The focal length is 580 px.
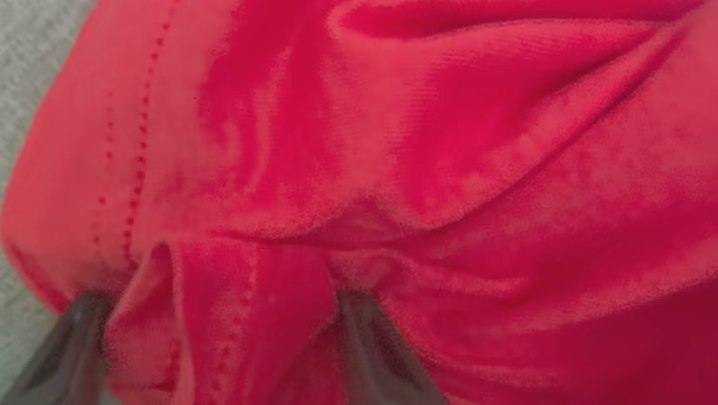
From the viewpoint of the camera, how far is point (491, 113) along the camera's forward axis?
0.099 metres

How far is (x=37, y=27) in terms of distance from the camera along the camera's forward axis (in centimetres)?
8.8

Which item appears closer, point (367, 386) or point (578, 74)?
point (367, 386)

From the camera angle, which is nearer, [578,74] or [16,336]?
[16,336]

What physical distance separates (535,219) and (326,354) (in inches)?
1.56

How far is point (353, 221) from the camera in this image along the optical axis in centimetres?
9.0

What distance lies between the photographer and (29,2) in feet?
0.289

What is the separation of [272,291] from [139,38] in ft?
0.138

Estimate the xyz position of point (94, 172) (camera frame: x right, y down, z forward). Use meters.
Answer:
(-0.039, -0.005, 0.081)

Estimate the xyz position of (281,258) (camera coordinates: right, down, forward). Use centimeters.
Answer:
(-1.2, 0.8, 8.6)

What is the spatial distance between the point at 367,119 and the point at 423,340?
1.46 inches

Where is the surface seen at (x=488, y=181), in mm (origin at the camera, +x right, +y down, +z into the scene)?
(19, -3, 95)

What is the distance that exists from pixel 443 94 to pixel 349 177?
19 millimetres

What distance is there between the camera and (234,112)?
0.086 meters

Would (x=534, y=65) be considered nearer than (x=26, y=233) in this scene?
No

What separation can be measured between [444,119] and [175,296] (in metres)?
0.049

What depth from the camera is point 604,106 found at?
0.102 metres

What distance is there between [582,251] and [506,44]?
3.5cm

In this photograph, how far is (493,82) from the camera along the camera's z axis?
0.098m

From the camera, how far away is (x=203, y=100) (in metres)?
0.083

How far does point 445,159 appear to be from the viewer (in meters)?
0.095
